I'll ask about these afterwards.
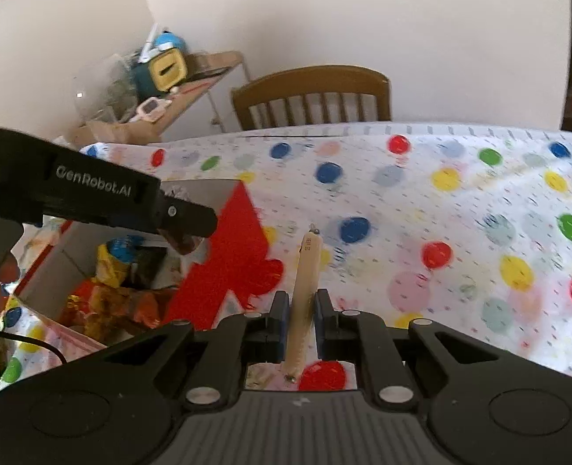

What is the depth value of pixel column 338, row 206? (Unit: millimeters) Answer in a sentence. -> It's 432 mm away.
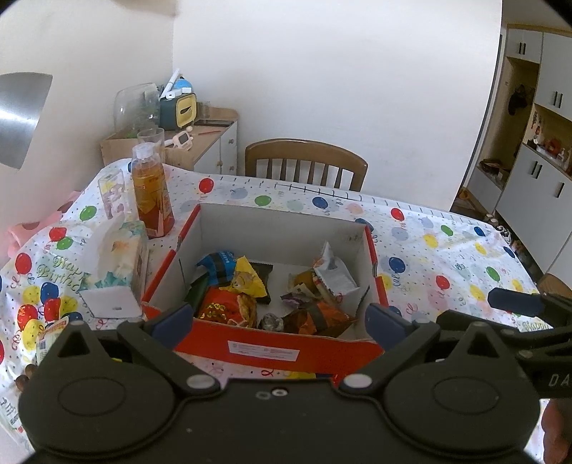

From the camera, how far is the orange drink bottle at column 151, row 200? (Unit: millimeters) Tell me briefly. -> 440 mm, roughly.
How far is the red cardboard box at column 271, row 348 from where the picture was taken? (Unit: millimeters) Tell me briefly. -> 273 mm.
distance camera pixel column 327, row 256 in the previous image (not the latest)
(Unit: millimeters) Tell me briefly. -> Estimated at 376 mm.
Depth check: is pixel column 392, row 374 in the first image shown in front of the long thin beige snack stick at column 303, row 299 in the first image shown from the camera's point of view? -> yes
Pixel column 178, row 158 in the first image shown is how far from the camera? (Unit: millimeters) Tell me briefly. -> 654 mm from the camera.
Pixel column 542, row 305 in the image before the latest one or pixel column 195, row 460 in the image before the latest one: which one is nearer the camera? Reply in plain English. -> Pixel column 195, row 460 in the image before the latest one, it seems.
